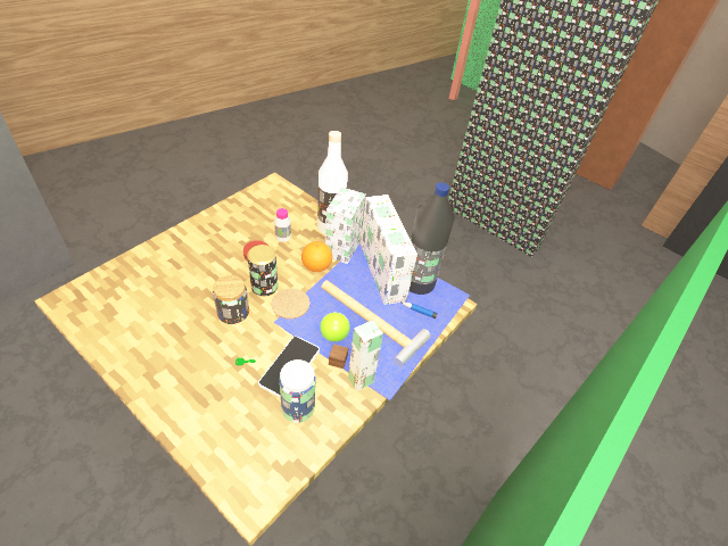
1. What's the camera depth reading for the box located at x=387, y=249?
1.14 meters
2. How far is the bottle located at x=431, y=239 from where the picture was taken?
1.13 meters
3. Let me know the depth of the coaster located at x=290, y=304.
1.21 meters
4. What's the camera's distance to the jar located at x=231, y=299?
1.10 meters
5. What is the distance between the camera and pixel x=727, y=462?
1.87 meters
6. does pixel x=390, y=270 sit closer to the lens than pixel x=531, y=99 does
Yes
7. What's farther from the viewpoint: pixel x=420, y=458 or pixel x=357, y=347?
Pixel x=420, y=458
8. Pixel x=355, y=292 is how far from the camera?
1.26 meters
